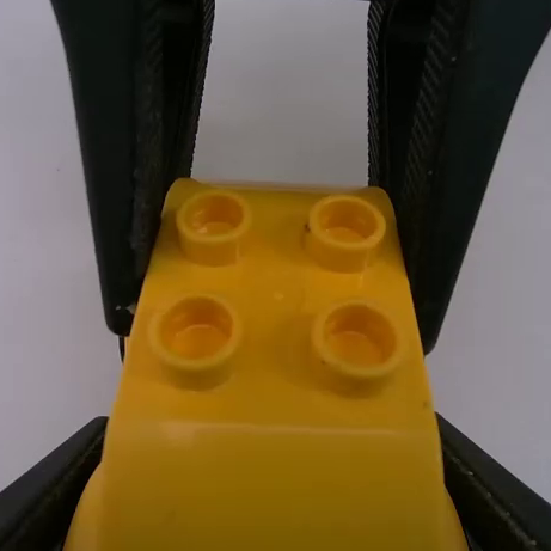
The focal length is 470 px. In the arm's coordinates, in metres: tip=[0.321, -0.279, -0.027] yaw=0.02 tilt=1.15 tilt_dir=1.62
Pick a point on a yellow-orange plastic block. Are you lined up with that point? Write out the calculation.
Yellow-orange plastic block: at (271, 429)
Spot straight below the gripper: (264, 441)
Gap right in the picture ≈ 0.004 m
Gap up in the picture ≈ -0.016 m (measured in the arm's xy plane; from this camera angle, the point appears above the landing spot)
Picture right, in the arm's axes = (cos(yaw), sin(yaw)) = (cos(0.02), sin(0.02)) = (1.000, 0.020)
Picture up, in the arm's axes = (-sin(yaw), cos(yaw)) = (-0.020, 1.000)
Move = gap right * picture right + gap up * picture up = 0.004 * (1.000, 0.020) + (-0.016) * (-0.020, 1.000) = (0.004, -0.016) m
Goal = tip + move = (0.321, -0.279) + (0.004, -0.016) = (0.325, -0.295) m
Distance to move = sqrt(0.004^2 + (-0.016)^2) = 0.016 m
Lined up (within 0.02 m)? 0.016 < 0.02, so yes
